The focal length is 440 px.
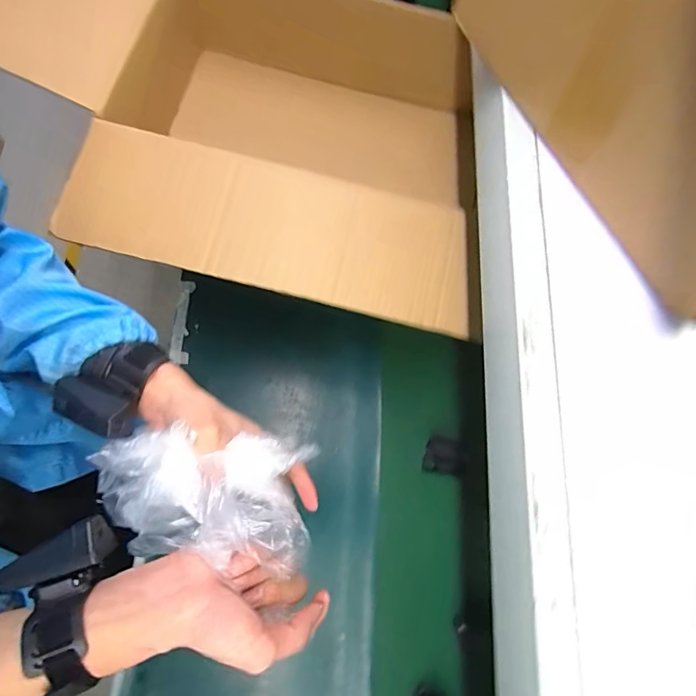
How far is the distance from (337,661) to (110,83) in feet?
3.432

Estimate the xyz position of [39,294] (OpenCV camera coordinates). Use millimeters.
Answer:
(-260, -45, 365)

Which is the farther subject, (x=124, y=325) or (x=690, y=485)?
(x=124, y=325)

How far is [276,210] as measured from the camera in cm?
57.1

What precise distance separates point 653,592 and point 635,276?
22.2cm

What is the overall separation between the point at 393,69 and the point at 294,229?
1.228ft

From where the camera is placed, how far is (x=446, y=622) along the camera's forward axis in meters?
0.634

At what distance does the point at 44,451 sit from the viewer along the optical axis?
452mm

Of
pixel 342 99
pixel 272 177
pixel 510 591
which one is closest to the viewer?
pixel 510 591

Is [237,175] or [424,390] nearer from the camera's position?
[237,175]

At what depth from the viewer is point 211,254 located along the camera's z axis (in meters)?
0.599

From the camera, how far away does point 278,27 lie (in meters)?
0.709

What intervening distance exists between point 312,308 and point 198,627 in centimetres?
52.8

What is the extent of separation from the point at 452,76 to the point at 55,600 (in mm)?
839

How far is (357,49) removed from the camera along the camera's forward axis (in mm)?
722

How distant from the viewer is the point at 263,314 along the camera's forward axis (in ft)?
2.484

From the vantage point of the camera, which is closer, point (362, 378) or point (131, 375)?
point (131, 375)

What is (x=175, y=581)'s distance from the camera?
0.300 metres

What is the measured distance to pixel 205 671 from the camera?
0.607m

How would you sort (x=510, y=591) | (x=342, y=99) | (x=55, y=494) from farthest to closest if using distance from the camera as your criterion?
(x=342, y=99), (x=55, y=494), (x=510, y=591)

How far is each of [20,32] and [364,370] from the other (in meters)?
0.834

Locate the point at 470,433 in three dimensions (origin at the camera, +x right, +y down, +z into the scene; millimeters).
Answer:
(197, 137, 703)

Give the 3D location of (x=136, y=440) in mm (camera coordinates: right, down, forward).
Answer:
(-167, 73, 340)
